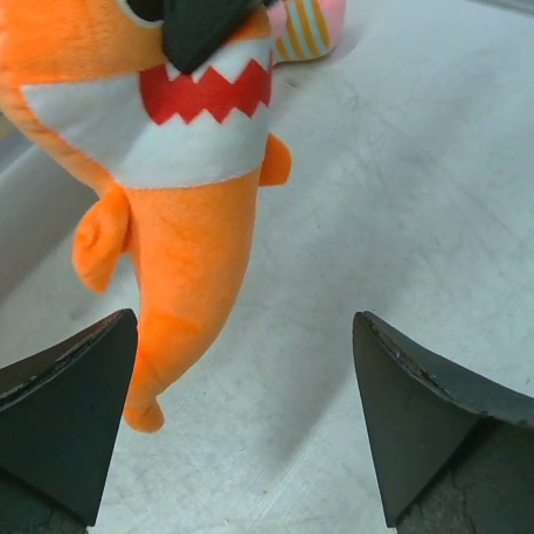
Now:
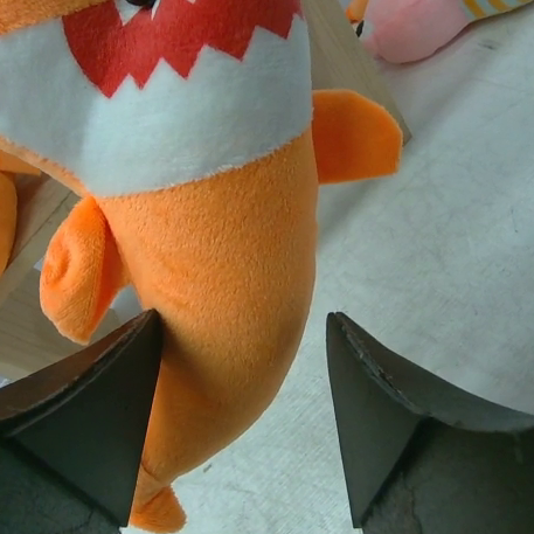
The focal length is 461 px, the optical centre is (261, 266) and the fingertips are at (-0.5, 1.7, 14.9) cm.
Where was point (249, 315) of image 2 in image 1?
[229, 267]
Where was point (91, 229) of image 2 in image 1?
[121, 210]
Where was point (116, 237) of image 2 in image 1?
[135, 216]
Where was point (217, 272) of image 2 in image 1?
[215, 240]
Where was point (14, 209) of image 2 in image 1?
out of view
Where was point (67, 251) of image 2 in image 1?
[98, 226]
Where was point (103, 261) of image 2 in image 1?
[126, 233]
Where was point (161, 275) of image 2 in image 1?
[174, 242]
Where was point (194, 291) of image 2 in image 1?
[198, 252]
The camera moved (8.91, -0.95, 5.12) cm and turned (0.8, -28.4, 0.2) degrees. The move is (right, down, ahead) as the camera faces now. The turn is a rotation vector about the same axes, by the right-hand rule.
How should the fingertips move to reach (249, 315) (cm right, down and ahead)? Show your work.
Same point in image 1: (229, 267)
Lens distortion: small
Without the rotation = (229, 267) rotated by (-0.8, 28.4, -0.2) degrees = (470, 274)
Shift in x = 470 − 249 = 221 px
Pixels from centre = 470 − 261 = 209 px
Depth = (focal length × move right − pixels from centre × move ahead) / shift = (461 × 8.91 − 209 × 5.12) / 221 = (4107.51 − 1070.08) / 221 = 3037.43 / 221 = 13.7 cm
Right of the camera = (x − centre x) × depth / focal length = (249 − 261) × 13.7 / 461 = -0.4 cm
Down from the camera = (y − centre y) × depth / focal length = (315 − 266) × 13.7 / 461 = 1.5 cm
Offset = (right, down, depth) − fingertips = (-0.4, 1.5, 13.7) − (-0.5, 1.7, 14.9) = (0.1, -0.2, -1.2) cm
Between the fingers? maybe
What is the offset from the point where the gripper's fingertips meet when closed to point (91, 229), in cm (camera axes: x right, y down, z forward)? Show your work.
Same point in image 1: (121, 210)
Lens distortion: small
Without the rotation = (121, 210) rotated by (-0.8, 28.4, -0.2) degrees = (355, 218)
Shift in x = 355 − 91 = 264 px
Pixels from centre = 355 − 261 = 94 px
Depth = (focal length × move right − pixels from centre × move ahead) / shift = (461 × 8.91 − 94 × 5.12) / 264 = (4107.51 − 481.28) / 264 = 3626.23 / 264 = 13.7 cm
Right of the camera = (x − centre x) × depth / focal length = (91 − 261) × 13.7 / 461 = -5.1 cm
Down from the camera = (y − centre y) × depth / focal length = (229 − 266) × 13.7 / 461 = -1.1 cm
Offset = (right, down, depth) − fingertips = (-5.1, -1.1, 13.7) − (-0.5, 1.7, 14.9) = (-4.6, -2.8, -1.2) cm
Between the fingers? no
